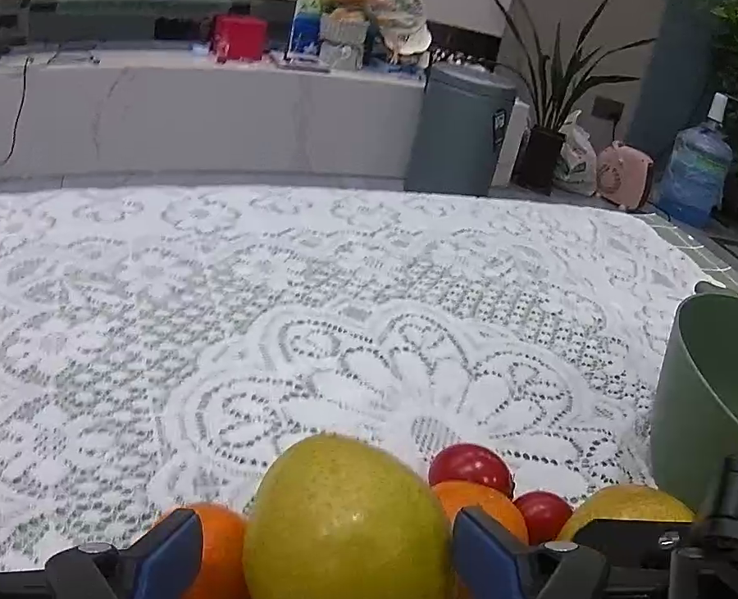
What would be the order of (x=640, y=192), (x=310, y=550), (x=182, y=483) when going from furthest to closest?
(x=640, y=192) → (x=182, y=483) → (x=310, y=550)

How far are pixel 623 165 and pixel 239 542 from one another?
2.341 m

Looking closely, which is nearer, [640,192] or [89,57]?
[89,57]

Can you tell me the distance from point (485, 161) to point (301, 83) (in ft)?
1.832

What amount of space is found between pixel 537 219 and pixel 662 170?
2.349m

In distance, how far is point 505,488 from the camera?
237mm

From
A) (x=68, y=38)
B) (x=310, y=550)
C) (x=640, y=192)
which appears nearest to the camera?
(x=310, y=550)

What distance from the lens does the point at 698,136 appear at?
225.5cm

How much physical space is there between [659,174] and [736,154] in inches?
15.59

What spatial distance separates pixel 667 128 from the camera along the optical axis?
2.493 metres

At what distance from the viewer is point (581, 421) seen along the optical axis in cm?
32.4

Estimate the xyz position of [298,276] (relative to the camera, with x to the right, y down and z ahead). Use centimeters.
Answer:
(-4.5, -1.5, 39.8)

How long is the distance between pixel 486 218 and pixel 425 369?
0.887 feet

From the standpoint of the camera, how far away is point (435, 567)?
14.3cm

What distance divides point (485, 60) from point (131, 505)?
2123 mm

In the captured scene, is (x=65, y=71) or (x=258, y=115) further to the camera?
(x=258, y=115)

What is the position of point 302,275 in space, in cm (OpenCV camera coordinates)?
(-4.3, -1.6, 40.1)

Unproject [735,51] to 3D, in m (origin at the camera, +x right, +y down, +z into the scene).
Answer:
(1.655, -1.168, 2.247)

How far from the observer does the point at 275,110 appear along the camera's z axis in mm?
1648

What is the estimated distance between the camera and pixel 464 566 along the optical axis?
128mm

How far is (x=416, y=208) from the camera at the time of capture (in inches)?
21.61

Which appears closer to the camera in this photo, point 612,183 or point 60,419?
point 60,419

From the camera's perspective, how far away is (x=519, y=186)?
6.971ft
